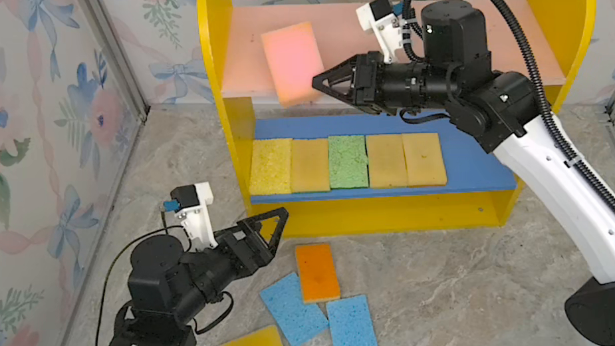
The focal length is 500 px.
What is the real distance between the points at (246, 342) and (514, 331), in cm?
47.5
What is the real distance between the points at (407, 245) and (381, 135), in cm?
22.8
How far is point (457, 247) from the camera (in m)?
0.993
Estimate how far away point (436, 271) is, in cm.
96.0
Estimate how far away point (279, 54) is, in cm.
66.9
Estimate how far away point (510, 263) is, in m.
0.973
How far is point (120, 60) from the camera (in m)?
1.125
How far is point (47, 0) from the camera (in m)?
0.895
